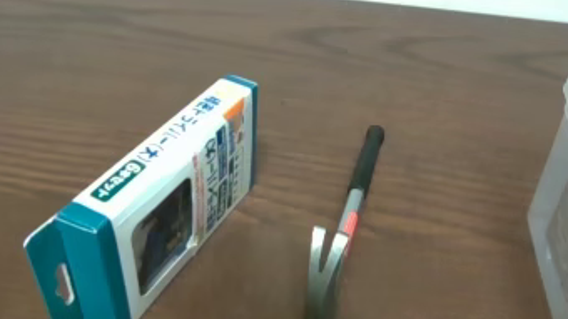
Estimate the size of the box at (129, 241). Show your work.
True span ≈ 14.6 cm
Edges: (48, 310), (257, 135)
Apparent span = √((257 − 48)² + (310 − 135)²) = 273 px
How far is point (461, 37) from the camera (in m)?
0.54
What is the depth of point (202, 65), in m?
0.47
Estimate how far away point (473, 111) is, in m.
0.44
